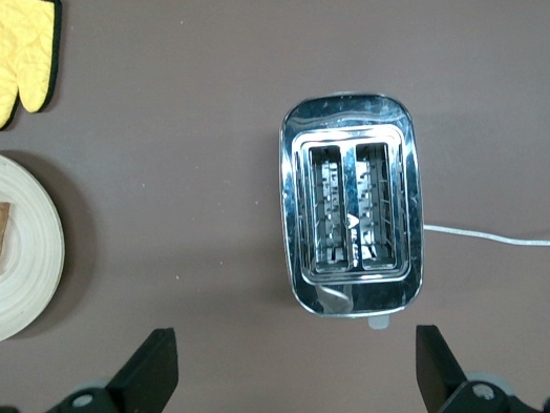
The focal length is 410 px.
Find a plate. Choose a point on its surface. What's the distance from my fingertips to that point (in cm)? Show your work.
Where the fingertips would meet: pixel (297, 333), depth ≈ 16.4 cm
Plate: pixel (19, 293), depth ≈ 62.9 cm
Ahead = object depth - fingertip depth = 62.9 - 16.4 = 46.5 cm
Right of the fingertips ≈ -46.5 cm
Down from the fingertips ≈ 10.9 cm
Straight-line distance = √(ahead² + right² + down²) = √(46.5² + (-46.5)² + 10.9²) = 66.7 cm
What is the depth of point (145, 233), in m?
0.64
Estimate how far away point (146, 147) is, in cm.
64.1
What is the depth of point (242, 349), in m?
0.64
